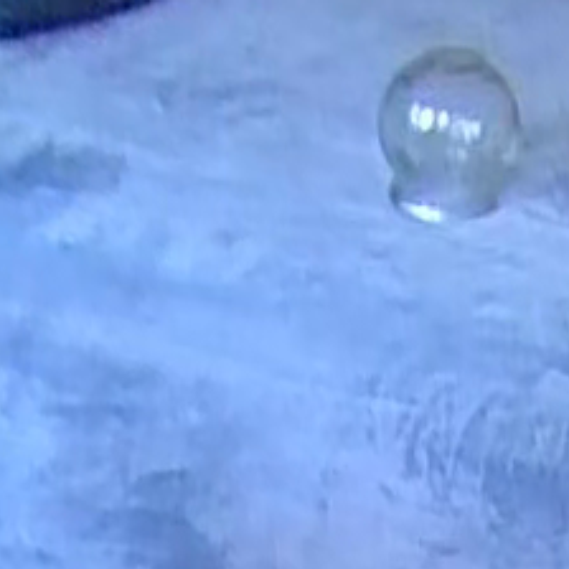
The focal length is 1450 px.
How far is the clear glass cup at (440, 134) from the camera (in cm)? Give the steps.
Edge pixels: (452, 46), (451, 221)
Actual size ≈ 9.0 cm
Size in pixels = √((452 - 451)² + (221 - 46)²) = 175 px
Distance from the camera = focal length · actual size / size in pixels = 1450 · 9.0 / 175 = 74.6 cm
